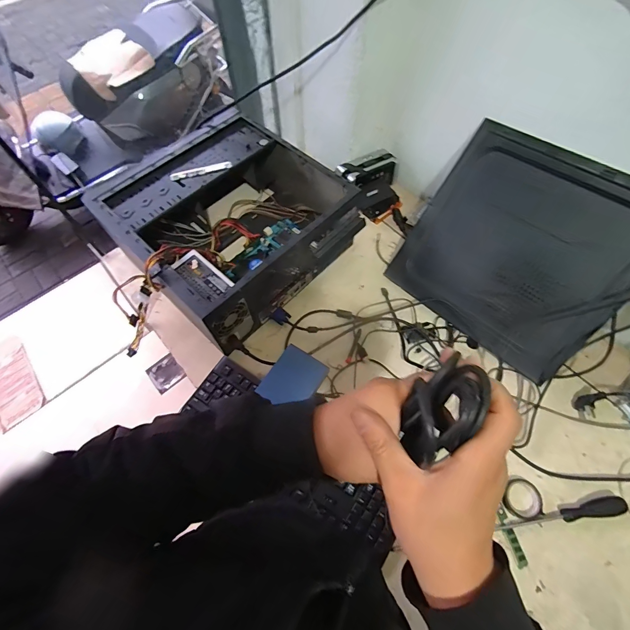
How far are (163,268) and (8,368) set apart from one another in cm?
136.3

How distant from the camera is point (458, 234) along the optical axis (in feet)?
2.384

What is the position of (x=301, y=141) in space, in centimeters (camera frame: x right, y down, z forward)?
(-3.8, -48.3, 96.4)

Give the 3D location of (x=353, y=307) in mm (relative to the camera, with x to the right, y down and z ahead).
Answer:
(85, -16, 777)

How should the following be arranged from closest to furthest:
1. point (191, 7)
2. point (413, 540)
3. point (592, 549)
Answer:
point (413, 540), point (592, 549), point (191, 7)

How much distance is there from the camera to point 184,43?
151.1cm

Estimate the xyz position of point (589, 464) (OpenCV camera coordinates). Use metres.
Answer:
(0.505, 0.276, 0.636)

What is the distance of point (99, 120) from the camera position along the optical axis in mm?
1643

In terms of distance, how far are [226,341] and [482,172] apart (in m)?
0.601

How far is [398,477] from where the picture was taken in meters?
0.227

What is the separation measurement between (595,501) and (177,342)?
82.3 cm

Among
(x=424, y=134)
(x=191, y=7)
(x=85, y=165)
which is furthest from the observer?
(x=85, y=165)

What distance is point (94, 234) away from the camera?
6.130 feet

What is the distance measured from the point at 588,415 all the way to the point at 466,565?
0.611 m

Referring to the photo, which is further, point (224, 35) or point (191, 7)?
point (191, 7)

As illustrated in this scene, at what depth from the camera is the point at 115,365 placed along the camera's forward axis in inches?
58.49

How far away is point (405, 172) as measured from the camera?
2.893 feet

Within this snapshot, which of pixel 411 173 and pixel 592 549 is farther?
pixel 411 173

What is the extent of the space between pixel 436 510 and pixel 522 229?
62.2cm

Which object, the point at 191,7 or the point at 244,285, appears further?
the point at 191,7

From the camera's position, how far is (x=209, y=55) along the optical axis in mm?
1614

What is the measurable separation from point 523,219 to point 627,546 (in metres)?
0.571

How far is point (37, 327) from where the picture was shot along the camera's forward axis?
1.669 metres
